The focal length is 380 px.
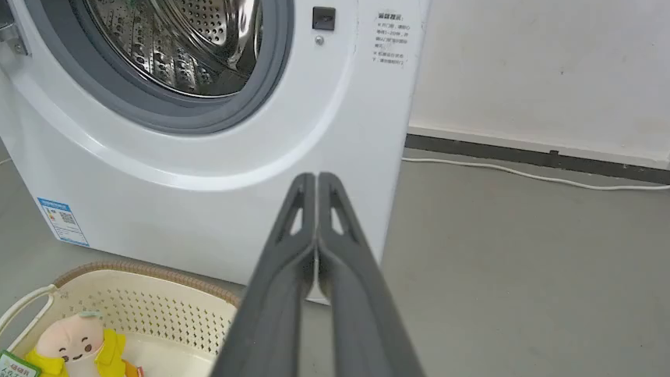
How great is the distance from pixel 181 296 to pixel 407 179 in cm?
59.0

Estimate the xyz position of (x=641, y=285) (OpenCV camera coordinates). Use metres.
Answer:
(0.563, 0.177, 0.740)

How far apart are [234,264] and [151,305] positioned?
0.442ft

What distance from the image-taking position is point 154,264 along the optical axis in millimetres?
700

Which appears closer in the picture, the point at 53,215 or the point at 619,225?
the point at 53,215

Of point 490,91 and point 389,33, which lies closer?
point 389,33

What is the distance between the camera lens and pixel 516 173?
38.31 inches

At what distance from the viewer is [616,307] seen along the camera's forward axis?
2.304ft

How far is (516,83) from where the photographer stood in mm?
870

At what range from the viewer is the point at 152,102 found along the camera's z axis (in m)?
0.500

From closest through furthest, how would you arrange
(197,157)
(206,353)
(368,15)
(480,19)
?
(368,15), (197,157), (206,353), (480,19)

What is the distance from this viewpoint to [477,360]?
62.1cm

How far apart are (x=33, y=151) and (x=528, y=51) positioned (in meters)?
0.951

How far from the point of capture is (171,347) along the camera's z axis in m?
0.581

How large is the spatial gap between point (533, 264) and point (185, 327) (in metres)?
0.638

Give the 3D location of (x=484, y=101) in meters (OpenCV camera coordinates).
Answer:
(0.348, -0.204, 0.909)

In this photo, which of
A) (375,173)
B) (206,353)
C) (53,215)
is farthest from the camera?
(53,215)

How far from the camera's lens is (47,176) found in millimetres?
577

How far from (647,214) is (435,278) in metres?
0.542

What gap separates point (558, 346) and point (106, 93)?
77.9 centimetres

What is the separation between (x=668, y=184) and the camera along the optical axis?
3.101 ft

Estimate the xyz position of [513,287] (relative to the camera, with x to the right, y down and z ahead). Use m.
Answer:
(0.319, 0.177, 0.724)

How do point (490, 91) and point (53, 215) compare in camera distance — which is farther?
point (490, 91)
